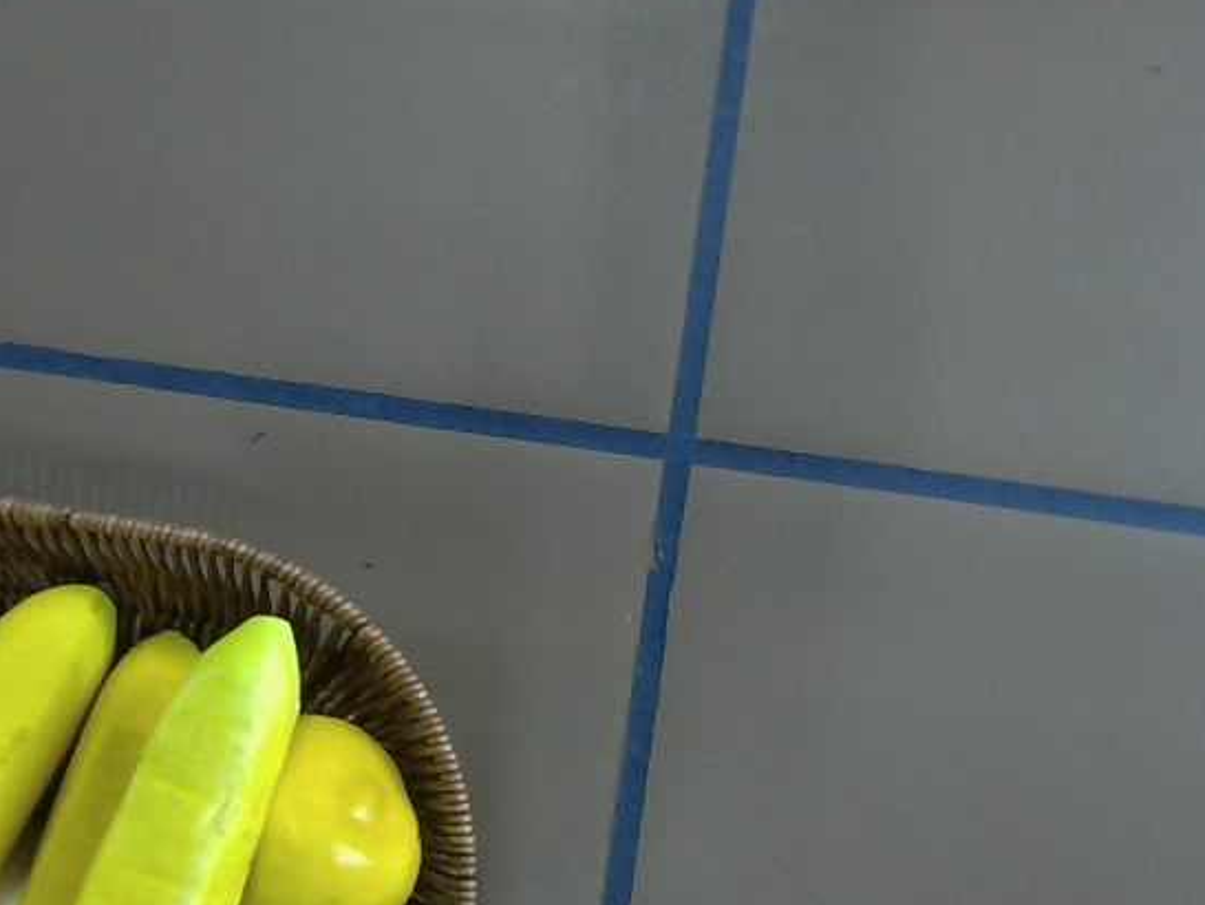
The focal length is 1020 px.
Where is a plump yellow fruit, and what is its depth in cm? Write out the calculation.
Location: (336, 857)
Opposite edges: (264, 830), (415, 877)
Size in pixels = √((415 − 264)² + (877 − 830)²) = 158 px
True size ≈ 5.1 cm
Depth = focal length × true size / size in pixels = 1020 × 5.1 / 158 = 32.9 cm
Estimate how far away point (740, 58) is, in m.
0.390
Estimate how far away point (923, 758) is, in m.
0.371
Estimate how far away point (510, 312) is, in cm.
38.7
